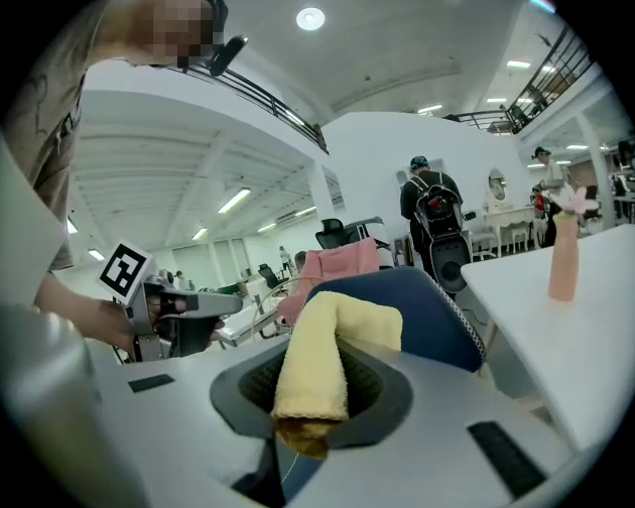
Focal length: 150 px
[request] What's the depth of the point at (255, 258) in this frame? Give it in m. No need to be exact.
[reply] About 5.8 m
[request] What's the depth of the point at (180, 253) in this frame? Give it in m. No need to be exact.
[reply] About 4.2 m
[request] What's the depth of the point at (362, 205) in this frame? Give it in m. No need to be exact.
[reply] About 3.0 m
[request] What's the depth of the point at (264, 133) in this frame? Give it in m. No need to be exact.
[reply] About 1.5 m
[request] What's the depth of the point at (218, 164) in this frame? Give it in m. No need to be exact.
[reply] About 1.9 m
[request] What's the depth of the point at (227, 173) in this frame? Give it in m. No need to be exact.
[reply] About 2.2 m
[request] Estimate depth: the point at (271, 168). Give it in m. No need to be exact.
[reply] About 2.7 m
